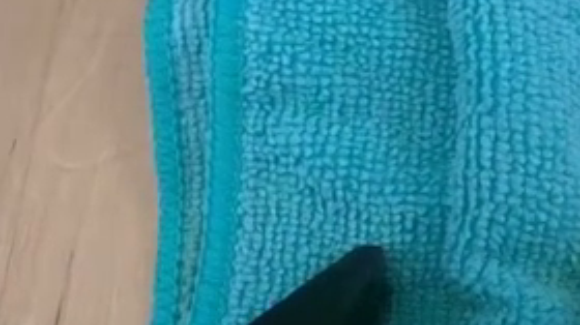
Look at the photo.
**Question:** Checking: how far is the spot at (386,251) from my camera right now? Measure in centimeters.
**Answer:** About 10.5 centimetres

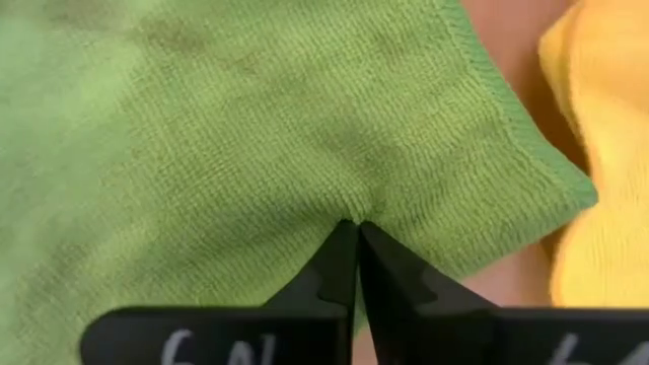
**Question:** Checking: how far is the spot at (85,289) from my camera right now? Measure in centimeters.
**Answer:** About 10.4 centimetres

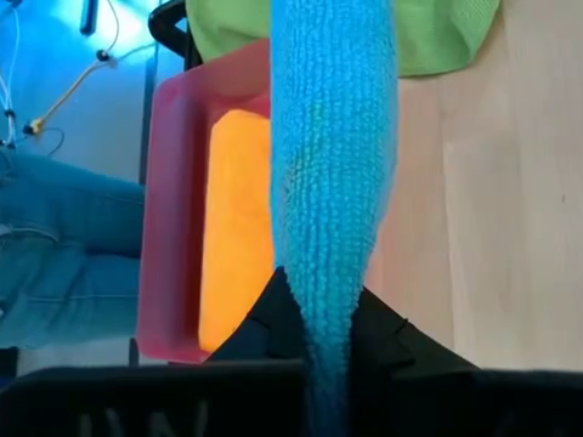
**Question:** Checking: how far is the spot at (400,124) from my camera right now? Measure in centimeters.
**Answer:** About 30.4 centimetres

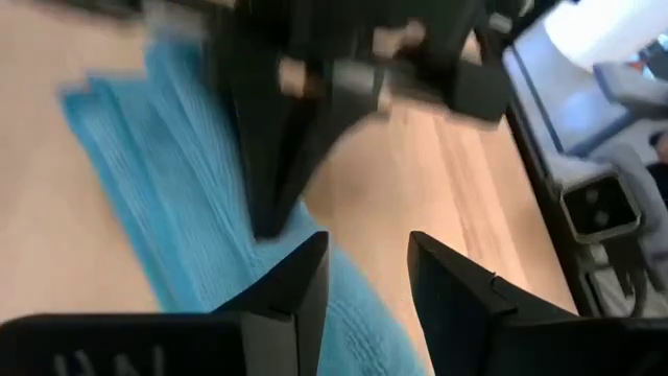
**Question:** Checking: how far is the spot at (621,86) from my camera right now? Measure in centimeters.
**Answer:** About 65.9 centimetres

